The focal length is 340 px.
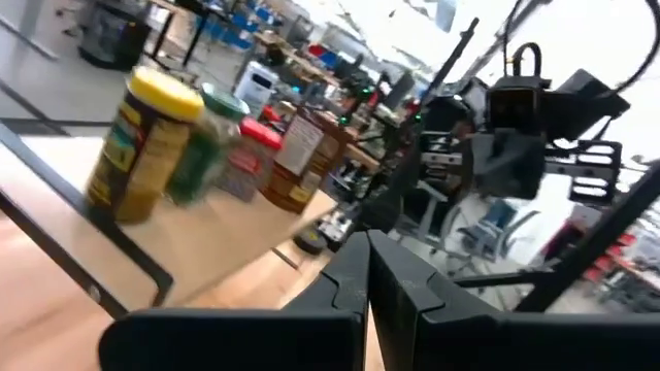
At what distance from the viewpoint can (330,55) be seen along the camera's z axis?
4839 mm

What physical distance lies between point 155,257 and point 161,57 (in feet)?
16.083

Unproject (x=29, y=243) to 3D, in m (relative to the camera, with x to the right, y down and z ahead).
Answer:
(-0.335, 0.061, 0.366)

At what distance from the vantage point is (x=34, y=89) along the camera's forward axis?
7.381ft

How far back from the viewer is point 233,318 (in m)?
0.035

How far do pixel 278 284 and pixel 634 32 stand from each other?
4.364 metres

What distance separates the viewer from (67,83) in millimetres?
2590

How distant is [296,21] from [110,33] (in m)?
2.456

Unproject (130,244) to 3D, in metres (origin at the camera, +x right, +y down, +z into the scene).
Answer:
(-0.148, 0.041, 0.244)

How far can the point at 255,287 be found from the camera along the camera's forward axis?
20.05 inches

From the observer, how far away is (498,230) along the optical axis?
11.832 ft

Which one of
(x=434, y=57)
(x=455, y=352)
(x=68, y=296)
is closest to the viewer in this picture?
(x=455, y=352)

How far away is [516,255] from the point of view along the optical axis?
3.631 meters

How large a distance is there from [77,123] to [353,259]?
8.944 ft

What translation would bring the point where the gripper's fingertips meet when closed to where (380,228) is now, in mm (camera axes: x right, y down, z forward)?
(92, 66, 607)

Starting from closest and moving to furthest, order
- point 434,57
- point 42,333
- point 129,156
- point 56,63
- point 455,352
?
point 455,352 < point 129,156 < point 42,333 < point 56,63 < point 434,57

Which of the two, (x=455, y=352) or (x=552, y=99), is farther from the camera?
(x=552, y=99)

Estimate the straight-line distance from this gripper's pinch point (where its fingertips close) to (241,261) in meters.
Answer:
0.216

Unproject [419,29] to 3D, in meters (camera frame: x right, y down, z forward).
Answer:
(1.199, -2.192, 4.575)

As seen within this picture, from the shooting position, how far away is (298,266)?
0.628 metres

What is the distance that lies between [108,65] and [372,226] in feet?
12.492

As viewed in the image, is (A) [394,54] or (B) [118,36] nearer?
(B) [118,36]

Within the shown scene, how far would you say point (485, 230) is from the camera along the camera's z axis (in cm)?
363.6

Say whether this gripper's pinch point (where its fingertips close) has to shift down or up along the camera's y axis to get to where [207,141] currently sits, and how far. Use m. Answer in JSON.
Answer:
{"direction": "up", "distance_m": 0.059}

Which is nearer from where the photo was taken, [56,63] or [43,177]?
[43,177]

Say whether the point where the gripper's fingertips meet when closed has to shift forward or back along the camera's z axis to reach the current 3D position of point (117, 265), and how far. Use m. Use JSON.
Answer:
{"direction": "forward", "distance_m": 0.112}

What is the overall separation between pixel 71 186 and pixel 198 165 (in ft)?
0.315
